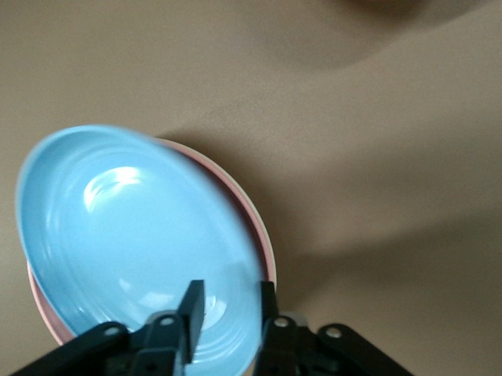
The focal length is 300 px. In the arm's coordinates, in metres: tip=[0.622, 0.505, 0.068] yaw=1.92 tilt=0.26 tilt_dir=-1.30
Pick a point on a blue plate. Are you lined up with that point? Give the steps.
Blue plate: at (122, 221)
Going straight down, the gripper lands at: (253, 271)
Offset right in the picture ≈ -0.108 m
Offset up in the picture ≈ 0.029 m
Picture right, in the arm's axes = (cos(yaw), sin(yaw)) = (cos(1.92), sin(1.92)) = (-0.342, 0.940)
Picture up, in the arm's axes = (-sin(yaw), cos(yaw)) = (-0.940, -0.342)
Move = offset right × picture right + offset up × picture up = -0.108 × (-0.342, 0.940) + 0.029 × (-0.940, -0.342) = (0.010, -0.111) m
Goal = tip + move = (0.622, 0.505) + (0.010, -0.111) = (0.632, 0.394) m
Distance to move = √(0.010² + (-0.111)²) = 0.111 m
Lined up (within 0.02 m)? 0.111 ≥ 0.02, so no
